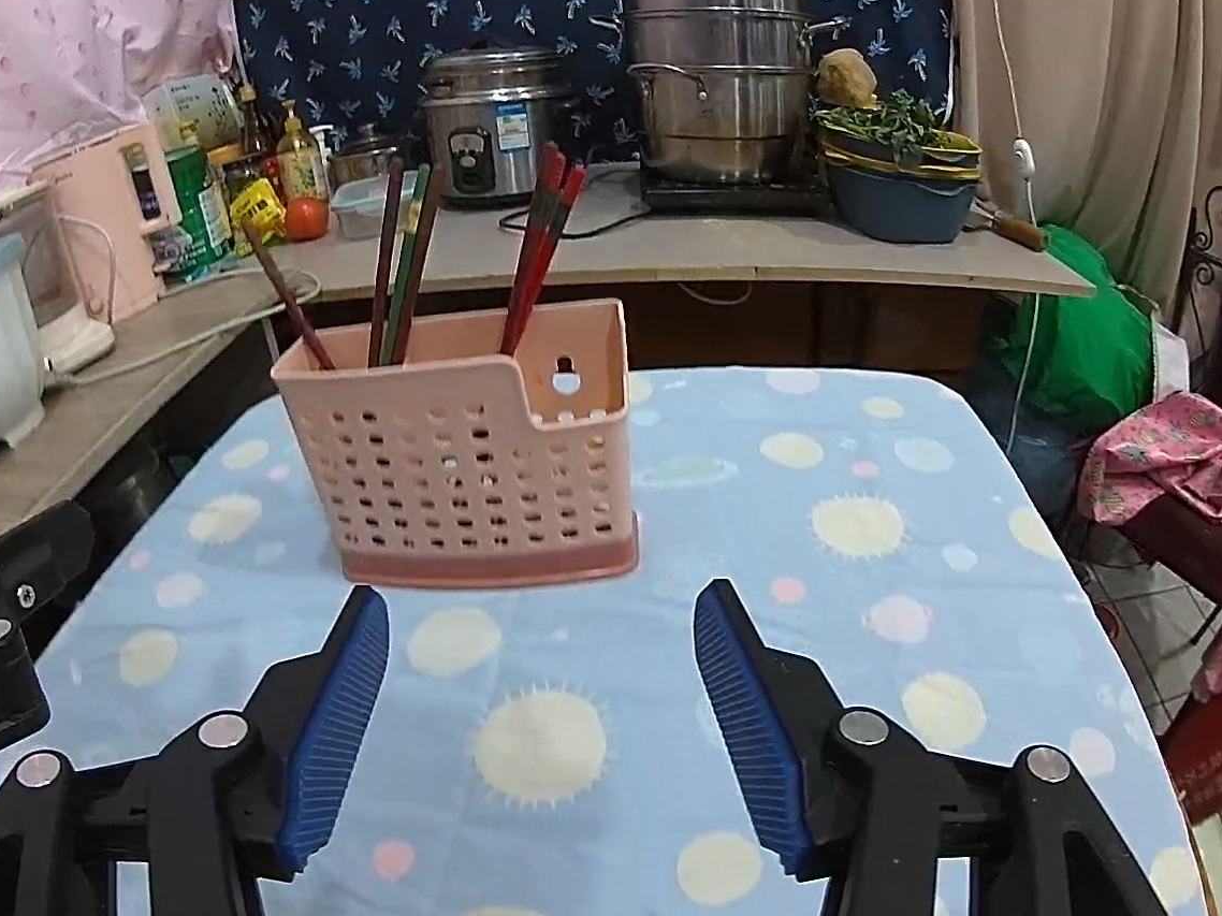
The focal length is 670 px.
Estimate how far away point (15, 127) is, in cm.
64.0
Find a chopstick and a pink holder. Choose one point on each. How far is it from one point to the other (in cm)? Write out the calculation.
Chopstick: pixel (295, 311), depth ≈ 36.4 cm
Pink holder: pixel (462, 466), depth ≈ 34.2 cm
Offset in the image plane ≈ 13.4 cm
Depth offset = 36.4 − 34.2 = 2.2 cm
Distance = √(offset in the image plane² + depth offset²) = √(13.4² + 2.2²) = 13.6 cm
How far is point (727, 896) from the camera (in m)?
0.21
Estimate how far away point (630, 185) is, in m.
1.10
